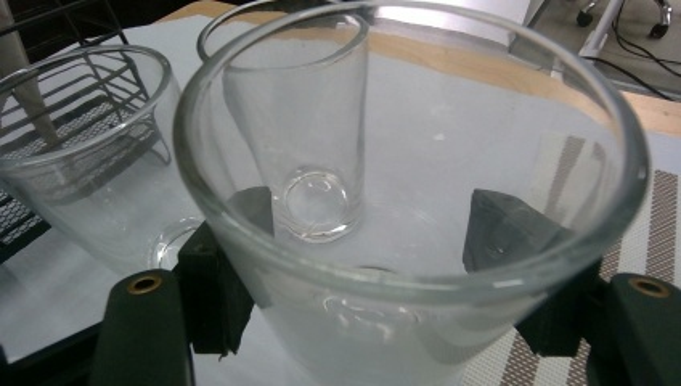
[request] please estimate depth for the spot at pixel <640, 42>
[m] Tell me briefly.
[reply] Close to 1.468 m.
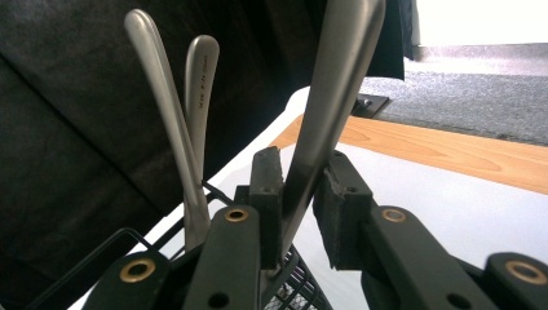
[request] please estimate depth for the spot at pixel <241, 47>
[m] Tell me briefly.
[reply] Close to 1.134 m.
